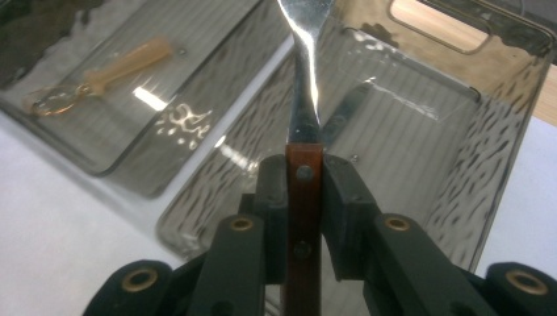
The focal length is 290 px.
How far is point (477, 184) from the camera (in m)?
0.190
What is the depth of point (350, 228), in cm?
7.2
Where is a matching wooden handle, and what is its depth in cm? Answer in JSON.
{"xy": [155, 49], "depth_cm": 26.5}
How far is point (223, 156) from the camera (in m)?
0.186
